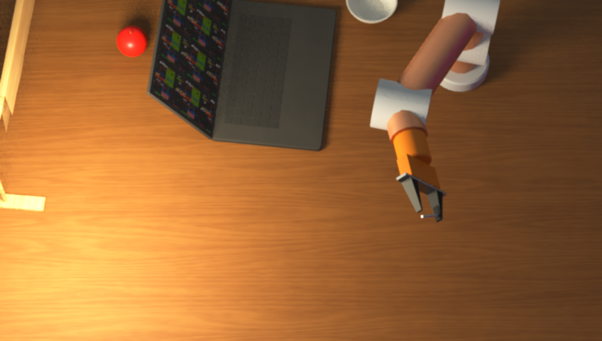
does the laptop @ (x=245, y=69) exceed 500 centimetres in distance from the camera
Reply YES or NO.
NO

Measure how far the laptop @ (x=245, y=69) and the spot at (x=81, y=74) are from each other. Give it in centimeters.
The distance separating the laptop @ (x=245, y=69) and the spot at (x=81, y=74) is roughly 34 centimetres.

The spot at (x=414, y=313) is less than 700 centimetres from camera, true? Reply YES or NO.
YES

